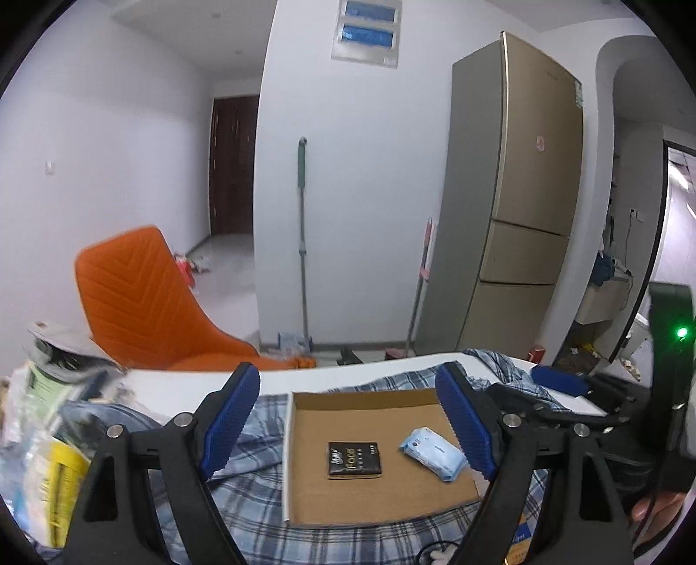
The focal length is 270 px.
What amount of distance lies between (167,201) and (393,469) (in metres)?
3.047

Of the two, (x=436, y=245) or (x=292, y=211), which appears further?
(x=436, y=245)

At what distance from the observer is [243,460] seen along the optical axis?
24.7 cm

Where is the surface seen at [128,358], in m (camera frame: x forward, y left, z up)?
(0.562, 0.634, -0.188)

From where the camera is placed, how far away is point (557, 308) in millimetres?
1216

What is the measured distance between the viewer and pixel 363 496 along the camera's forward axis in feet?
0.808

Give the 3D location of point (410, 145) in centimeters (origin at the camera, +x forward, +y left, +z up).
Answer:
(115.6, -31.1, 73.4)

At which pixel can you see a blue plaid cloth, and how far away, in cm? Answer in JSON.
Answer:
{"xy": [261, 435], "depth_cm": 29.9}

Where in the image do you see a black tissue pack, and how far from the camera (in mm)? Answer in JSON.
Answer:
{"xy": [355, 460], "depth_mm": 273}

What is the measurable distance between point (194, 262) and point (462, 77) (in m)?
2.977

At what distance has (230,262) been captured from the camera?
2.867m

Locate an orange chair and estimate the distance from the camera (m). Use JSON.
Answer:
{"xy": [144, 304], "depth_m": 0.633}

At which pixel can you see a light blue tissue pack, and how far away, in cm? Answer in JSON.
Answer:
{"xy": [433, 453], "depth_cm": 27.6}

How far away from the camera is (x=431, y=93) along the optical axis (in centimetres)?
103.0

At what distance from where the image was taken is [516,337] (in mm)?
1153

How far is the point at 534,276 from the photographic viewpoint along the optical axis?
993mm

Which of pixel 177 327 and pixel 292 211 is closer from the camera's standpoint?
pixel 177 327

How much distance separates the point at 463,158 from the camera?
3.388 feet

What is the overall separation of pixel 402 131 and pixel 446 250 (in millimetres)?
640

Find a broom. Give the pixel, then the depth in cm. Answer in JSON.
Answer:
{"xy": [420, 283], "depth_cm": 112.0}

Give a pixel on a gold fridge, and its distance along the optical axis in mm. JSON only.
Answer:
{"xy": [513, 196], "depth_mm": 816}

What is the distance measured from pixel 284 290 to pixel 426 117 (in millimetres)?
1185

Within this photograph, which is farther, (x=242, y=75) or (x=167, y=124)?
(x=242, y=75)
